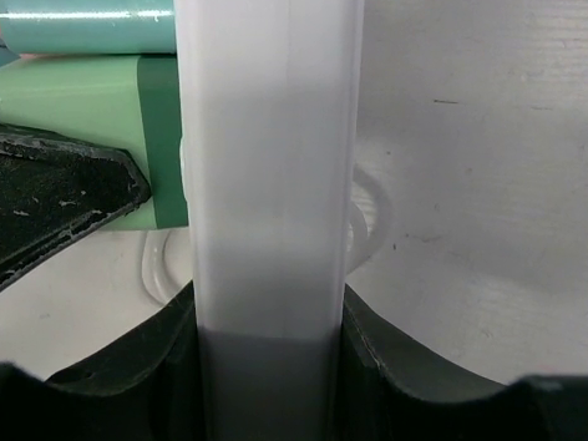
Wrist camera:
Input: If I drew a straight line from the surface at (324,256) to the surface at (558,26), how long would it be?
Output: 14.2 centimetres
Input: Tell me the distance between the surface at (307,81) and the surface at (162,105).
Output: 3.8 centimetres
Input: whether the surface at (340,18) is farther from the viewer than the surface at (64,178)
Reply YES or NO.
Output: NO
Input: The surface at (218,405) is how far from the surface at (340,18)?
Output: 7.7 centimetres
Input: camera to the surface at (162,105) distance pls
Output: 10.2 centimetres
